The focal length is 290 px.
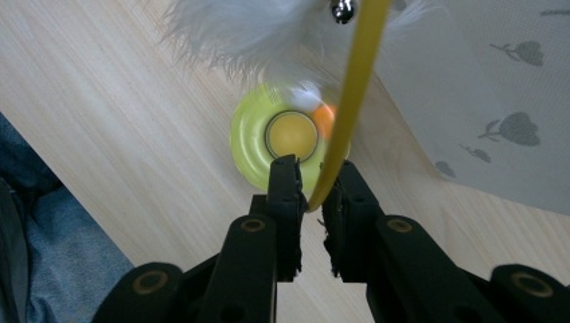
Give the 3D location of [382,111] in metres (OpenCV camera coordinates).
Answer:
(0.086, -0.044, 0.257)

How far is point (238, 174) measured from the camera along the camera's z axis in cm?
25.5

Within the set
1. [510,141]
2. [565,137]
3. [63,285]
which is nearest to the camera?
[565,137]

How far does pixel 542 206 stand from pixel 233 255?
0.195 metres

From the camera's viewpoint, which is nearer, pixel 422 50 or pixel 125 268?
pixel 422 50

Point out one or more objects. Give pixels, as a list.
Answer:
- tiny silver bell [343, 10]
- thin yellow stick [350, 101]

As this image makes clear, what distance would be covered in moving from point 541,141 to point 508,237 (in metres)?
0.187

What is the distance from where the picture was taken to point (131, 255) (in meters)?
0.258

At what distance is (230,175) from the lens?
0.837 ft

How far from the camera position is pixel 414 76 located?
0.651ft

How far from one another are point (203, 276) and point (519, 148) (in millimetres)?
170

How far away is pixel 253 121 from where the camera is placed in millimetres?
195

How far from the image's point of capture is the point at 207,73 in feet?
0.803

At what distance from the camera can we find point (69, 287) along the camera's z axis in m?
0.278

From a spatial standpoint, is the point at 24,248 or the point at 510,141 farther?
the point at 24,248

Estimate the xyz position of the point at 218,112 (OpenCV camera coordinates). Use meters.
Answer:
(-0.056, -0.041, 0.249)

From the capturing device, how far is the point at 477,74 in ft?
0.479

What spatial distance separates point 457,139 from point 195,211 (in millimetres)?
213
